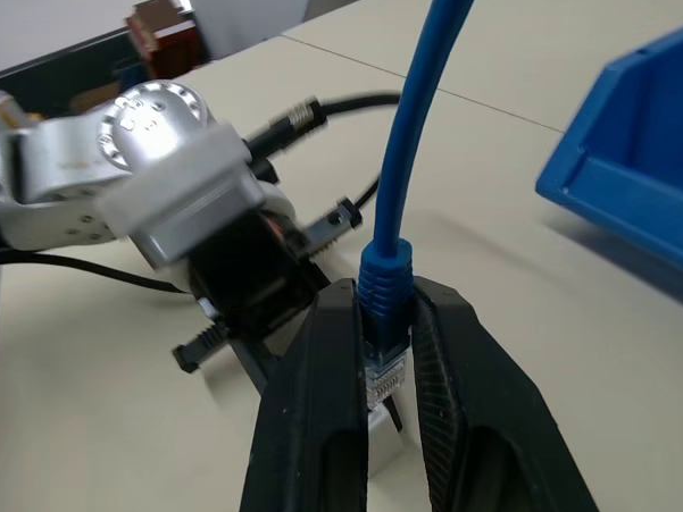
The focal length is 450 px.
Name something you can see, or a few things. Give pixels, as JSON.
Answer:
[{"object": "blue cable", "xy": [415, 115]}]

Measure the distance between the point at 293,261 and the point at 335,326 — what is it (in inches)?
4.40

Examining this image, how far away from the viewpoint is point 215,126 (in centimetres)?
14.1

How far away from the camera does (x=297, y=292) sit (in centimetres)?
19.1

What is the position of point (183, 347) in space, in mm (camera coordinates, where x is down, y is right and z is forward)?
(41, -71, 201)

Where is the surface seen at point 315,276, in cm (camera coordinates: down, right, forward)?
(0.9, -1.1, 19.6)

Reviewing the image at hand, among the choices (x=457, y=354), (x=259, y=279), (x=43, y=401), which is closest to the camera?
(x=457, y=354)

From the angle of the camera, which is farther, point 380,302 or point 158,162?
point 158,162

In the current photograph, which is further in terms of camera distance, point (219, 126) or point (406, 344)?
point (219, 126)

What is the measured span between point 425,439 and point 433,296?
25mm

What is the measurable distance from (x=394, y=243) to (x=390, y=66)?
43.7cm

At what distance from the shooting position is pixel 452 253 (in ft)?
0.83

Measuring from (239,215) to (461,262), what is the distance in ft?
0.47

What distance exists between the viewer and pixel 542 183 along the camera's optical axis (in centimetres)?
22.6

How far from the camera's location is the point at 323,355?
6.9cm

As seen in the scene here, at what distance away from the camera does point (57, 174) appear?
188mm

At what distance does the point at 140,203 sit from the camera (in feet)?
0.43

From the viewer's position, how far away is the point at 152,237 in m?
0.14
